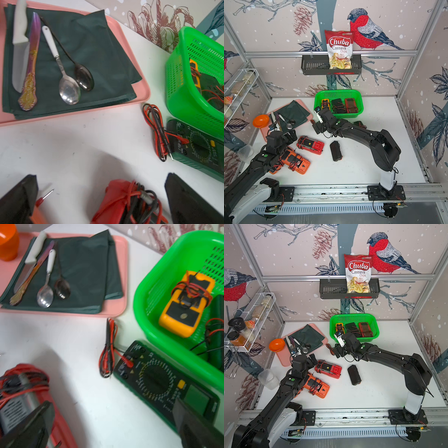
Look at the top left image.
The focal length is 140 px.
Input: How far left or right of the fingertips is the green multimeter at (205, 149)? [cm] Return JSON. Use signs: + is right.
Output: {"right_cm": 21.8}
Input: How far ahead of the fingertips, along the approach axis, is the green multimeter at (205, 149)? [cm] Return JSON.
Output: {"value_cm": 15.2}
